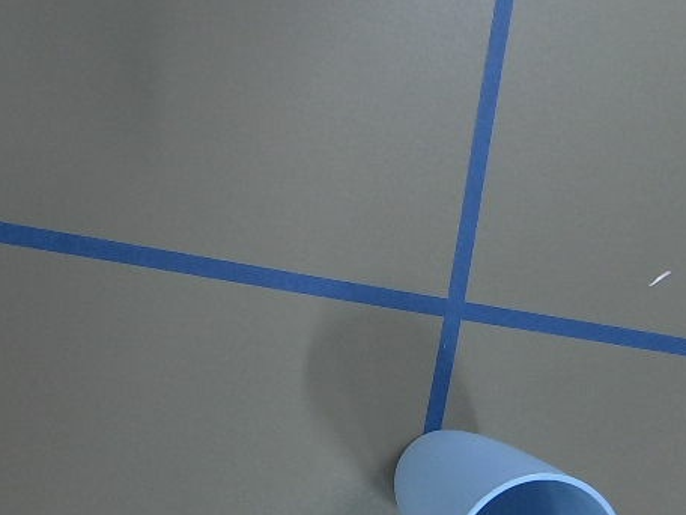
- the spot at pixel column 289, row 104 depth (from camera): 0.355 meters
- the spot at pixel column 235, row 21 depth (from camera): 0.347 meters
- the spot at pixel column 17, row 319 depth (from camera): 0.330 meters
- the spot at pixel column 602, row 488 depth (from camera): 0.406 meters
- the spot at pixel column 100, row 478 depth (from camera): 0.342 meters
